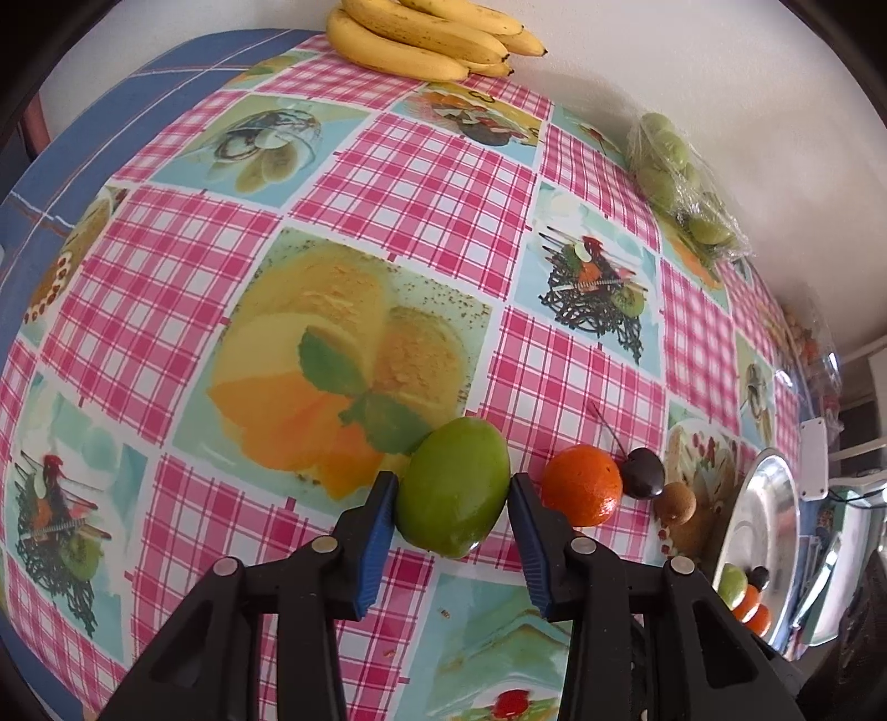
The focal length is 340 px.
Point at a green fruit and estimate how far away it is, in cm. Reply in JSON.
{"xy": [454, 484], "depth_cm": 10.5}
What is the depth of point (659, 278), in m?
0.224
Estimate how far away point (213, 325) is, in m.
0.122
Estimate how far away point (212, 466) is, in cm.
10.9
